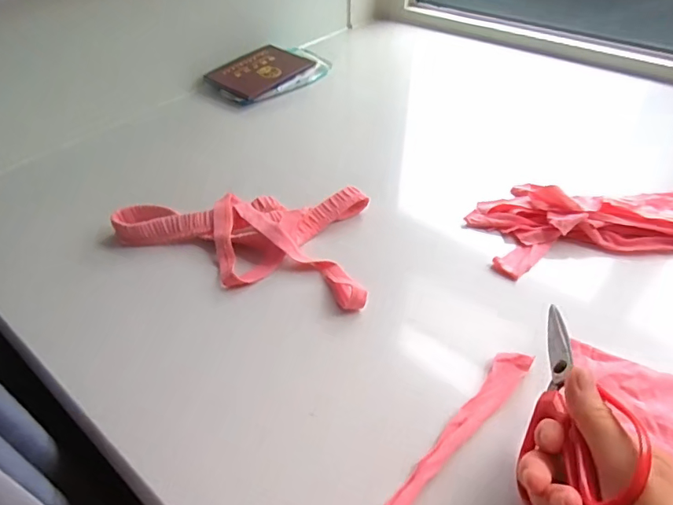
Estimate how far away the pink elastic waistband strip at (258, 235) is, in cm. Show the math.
Opposite edges: (114, 212), (352, 217)
Actual span ~ 23.3 cm
Apparent span = sqrt((352 - 114)**2 + (217 - 212)**2) = 238 px
Focal length ~ 460 px
Depth = focal length * actual span / apparent span = 460 * 23.3 / 238 = 45.0 cm
